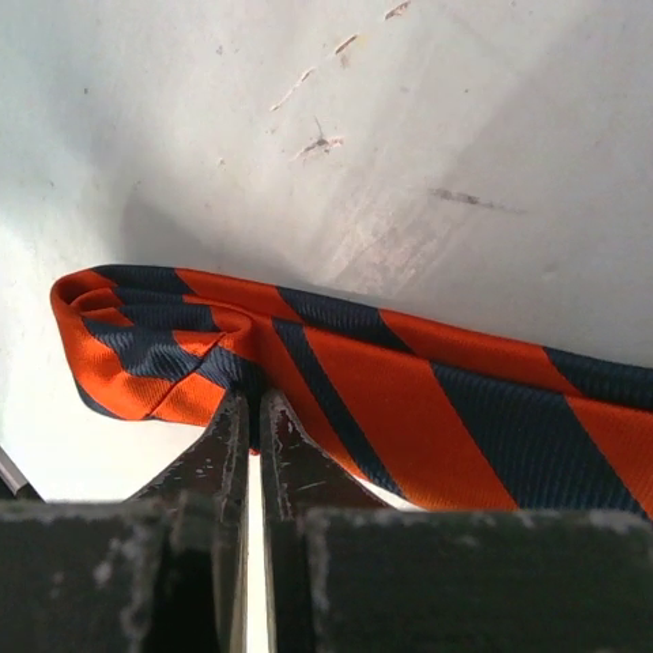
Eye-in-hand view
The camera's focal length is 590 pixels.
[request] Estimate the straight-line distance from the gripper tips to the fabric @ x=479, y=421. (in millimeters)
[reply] approx 58 millimeters
